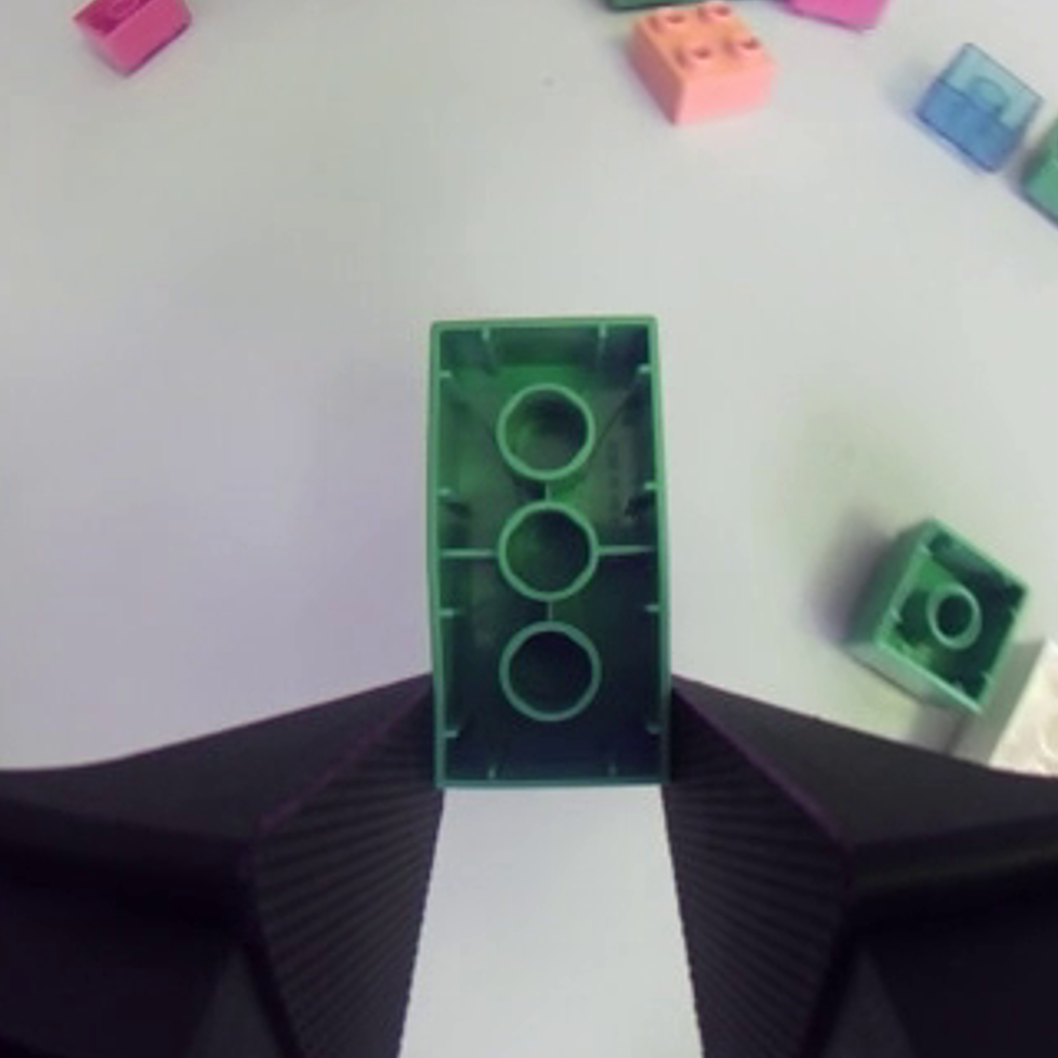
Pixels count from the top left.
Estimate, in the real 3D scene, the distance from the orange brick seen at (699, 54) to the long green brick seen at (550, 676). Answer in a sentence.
From the orange brick seen at (699, 54) to the long green brick seen at (550, 676) it is 16.9 cm.

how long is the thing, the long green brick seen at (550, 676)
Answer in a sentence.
The true length of the long green brick seen at (550, 676), not its pixel size, is 7.1 cm.

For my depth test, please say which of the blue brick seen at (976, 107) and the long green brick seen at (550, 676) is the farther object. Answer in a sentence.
Comparing the long green brick seen at (550, 676) and the blue brick seen at (976, 107), the more distant object is the blue brick.

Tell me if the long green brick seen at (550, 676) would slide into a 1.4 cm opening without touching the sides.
nope

